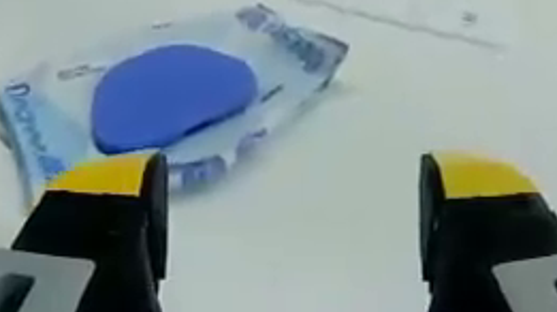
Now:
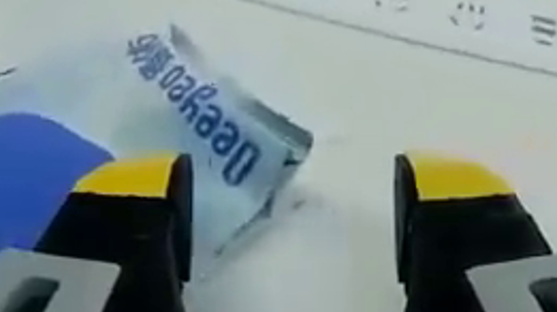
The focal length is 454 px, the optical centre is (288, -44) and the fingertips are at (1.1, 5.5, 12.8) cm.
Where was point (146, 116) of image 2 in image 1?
[259, 45]
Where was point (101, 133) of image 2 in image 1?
[237, 54]
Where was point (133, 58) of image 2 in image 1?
[240, 19]
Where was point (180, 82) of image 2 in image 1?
[277, 28]
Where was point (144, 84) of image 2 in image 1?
[252, 32]
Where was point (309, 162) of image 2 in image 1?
[346, 61]
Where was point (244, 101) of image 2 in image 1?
[313, 33]
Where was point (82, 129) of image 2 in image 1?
[225, 52]
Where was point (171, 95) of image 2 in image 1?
[272, 35]
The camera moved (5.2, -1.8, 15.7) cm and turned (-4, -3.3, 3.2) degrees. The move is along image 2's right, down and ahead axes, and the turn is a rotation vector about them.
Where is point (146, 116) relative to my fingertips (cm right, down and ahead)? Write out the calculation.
In image 1: (259, 45)
Lens distortion: too large to triangulate
Estimated depth ~ 15.2 cm
Right of the camera ~ -5.2 cm
Down from the camera ~ 5.8 cm
From the fingertips = (right, down, depth) - fingertips = (-5.2, 5.8, 15.2) - (1.1, 5.5, 12.8) = (-6.3, 0.3, 2.4) cm
Between the fingers? no
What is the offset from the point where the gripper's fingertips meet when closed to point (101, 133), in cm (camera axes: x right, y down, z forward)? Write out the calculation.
In image 1: (237, 54)
Lens distortion: too large to triangulate
Estimated depth ~ 14.4 cm
Right of the camera ~ -6.7 cm
Down from the camera ~ 6.4 cm
From the fingertips = (right, down, depth) - fingertips = (-6.7, 6.4, 14.4) - (1.1, 5.5, 12.8) = (-7.8, 0.9, 1.6) cm
Between the fingers? no
